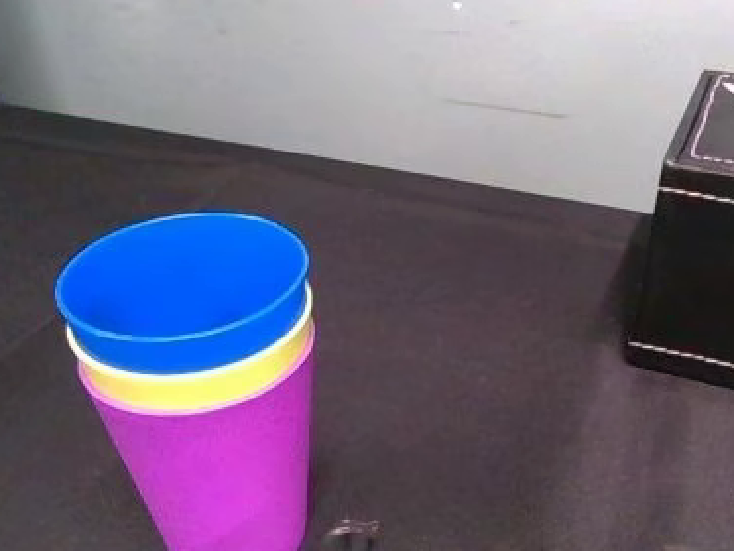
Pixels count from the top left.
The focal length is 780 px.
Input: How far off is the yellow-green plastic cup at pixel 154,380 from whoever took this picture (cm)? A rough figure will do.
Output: 19 cm
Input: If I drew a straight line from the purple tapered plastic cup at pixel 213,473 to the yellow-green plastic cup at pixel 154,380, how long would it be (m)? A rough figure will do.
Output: 0.03 m
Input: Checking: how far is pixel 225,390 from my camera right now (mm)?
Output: 193 mm
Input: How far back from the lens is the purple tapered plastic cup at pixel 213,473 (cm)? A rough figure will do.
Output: 21 cm
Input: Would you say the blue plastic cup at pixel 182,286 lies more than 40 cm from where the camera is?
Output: no
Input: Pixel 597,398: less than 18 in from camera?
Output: yes
